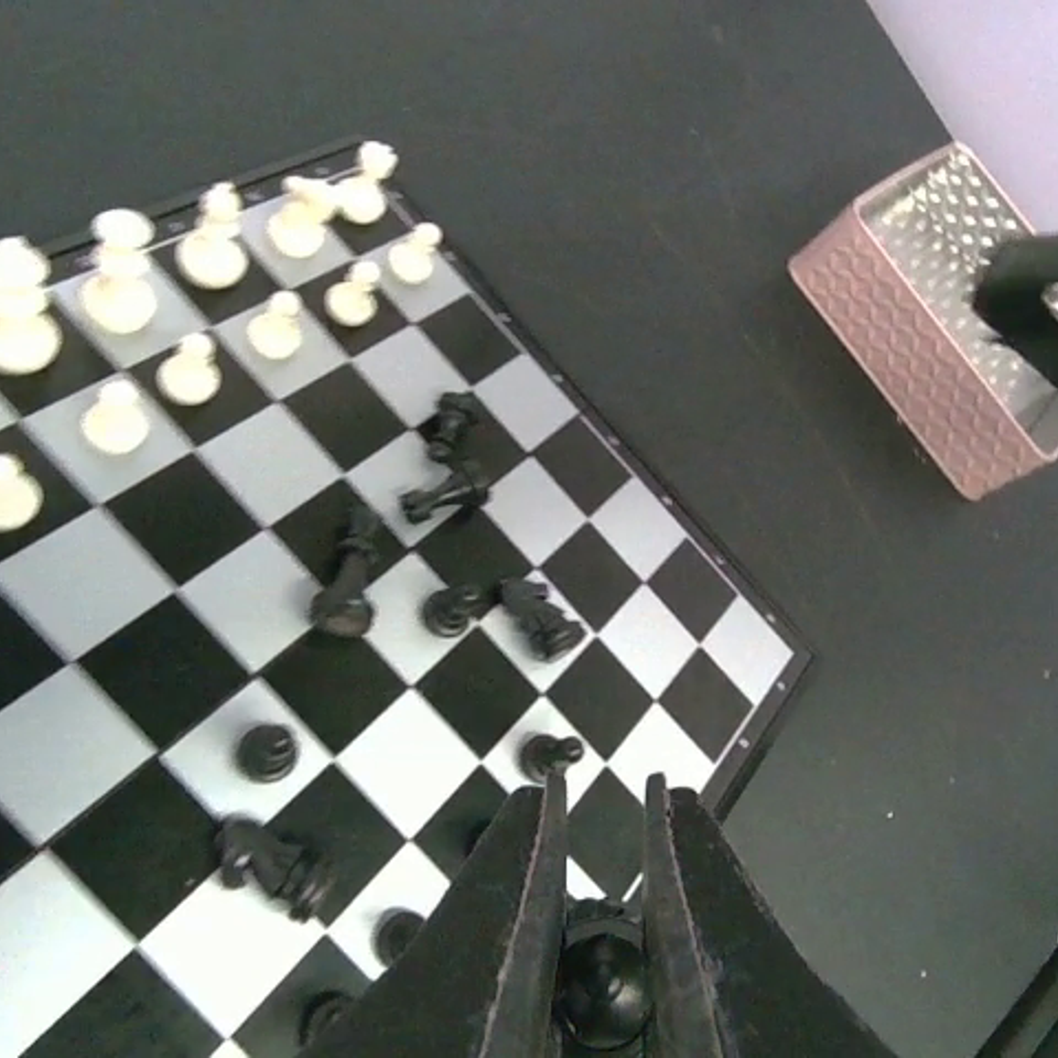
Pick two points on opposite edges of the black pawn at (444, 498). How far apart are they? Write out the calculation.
Actual size ≈ 2.9 cm
Endpoints: (408, 521), (485, 474)
Size in pixels = √((485 − 408)² + (521 − 474)²) = 90 px
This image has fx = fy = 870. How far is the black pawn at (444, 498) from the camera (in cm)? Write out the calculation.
Distance = focal length × actual size ÷ size in pixels = 870 × 2.9 ÷ 90 = 28.0 cm
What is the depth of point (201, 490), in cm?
25.3
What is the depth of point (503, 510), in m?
0.30
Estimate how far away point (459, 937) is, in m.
0.06
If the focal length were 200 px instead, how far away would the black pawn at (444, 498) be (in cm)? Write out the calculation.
Distance = focal length × actual size ÷ size in pixels = 200 × 2.9 ÷ 90 = 6.4 cm
